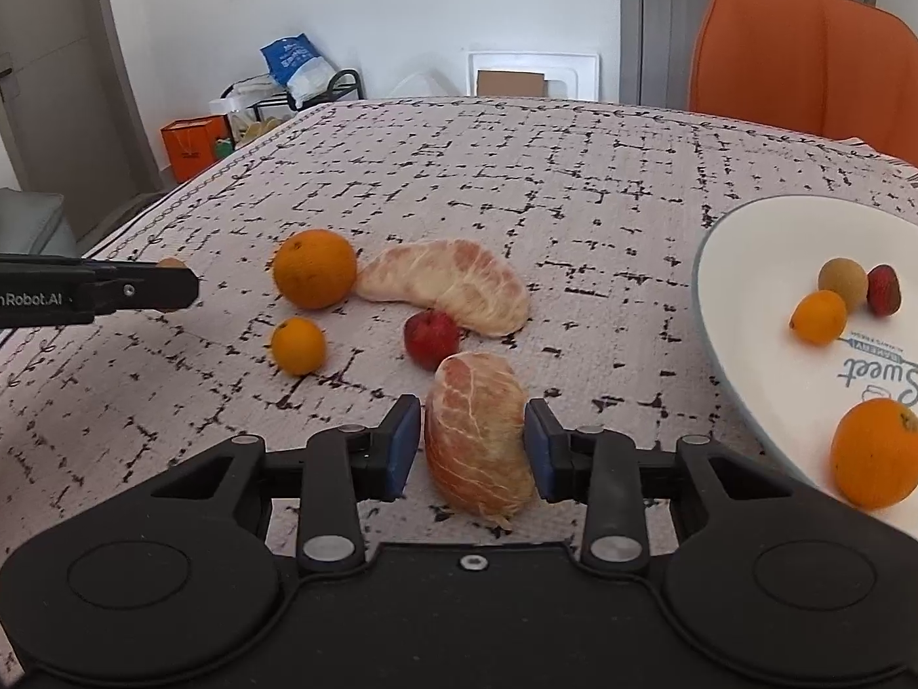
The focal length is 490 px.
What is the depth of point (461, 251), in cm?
23.4
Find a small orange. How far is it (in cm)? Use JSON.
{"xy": [818, 320], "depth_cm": 17.2}
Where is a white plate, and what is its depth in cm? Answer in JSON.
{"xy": [760, 258], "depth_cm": 20.3}
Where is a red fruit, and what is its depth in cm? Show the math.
Pixel: (432, 334)
Edges: (409, 355), (451, 319)
Size in pixels = sqrt((451 - 409)^2 + (355 - 319)^2) = 55 px
True size ≈ 2.2 cm
Depth = focal length * true size / size in pixels = 490 * 2.2 / 55 = 19.6 cm
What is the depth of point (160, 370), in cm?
21.1
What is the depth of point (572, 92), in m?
1.570
